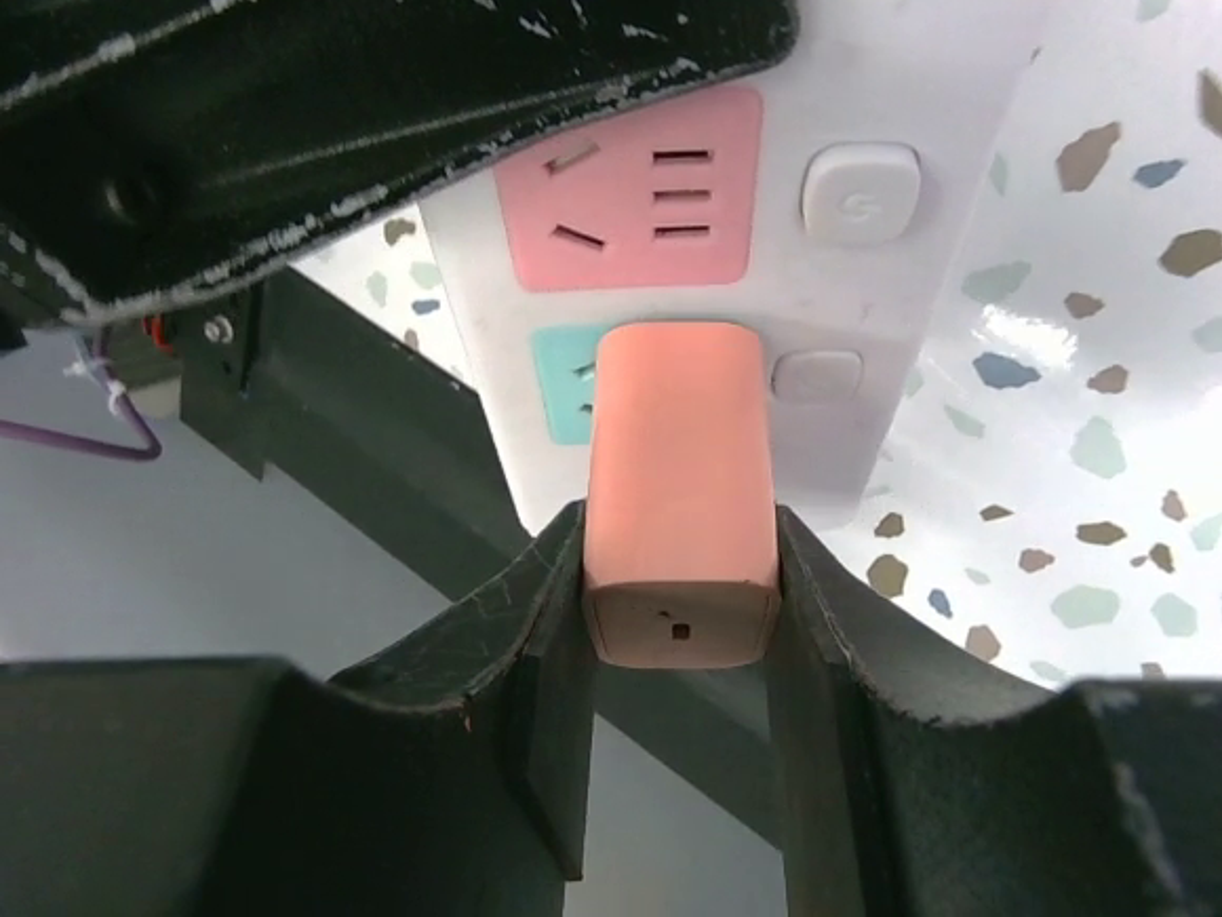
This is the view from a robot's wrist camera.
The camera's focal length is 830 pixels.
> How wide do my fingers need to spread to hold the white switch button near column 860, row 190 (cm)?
1.6
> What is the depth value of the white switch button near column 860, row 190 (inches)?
4.3
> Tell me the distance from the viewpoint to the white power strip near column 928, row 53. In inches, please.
3.9
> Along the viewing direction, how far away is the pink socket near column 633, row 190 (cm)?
11.0
